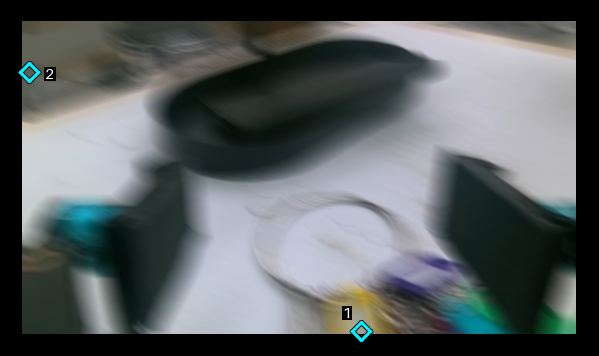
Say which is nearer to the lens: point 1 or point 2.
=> point 1
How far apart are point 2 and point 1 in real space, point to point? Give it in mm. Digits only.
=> 1785
